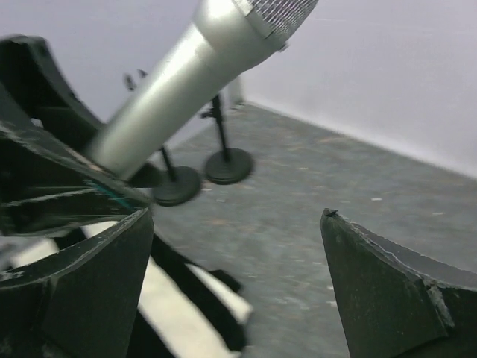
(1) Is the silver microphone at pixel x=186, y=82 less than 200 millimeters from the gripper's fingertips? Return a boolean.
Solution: True
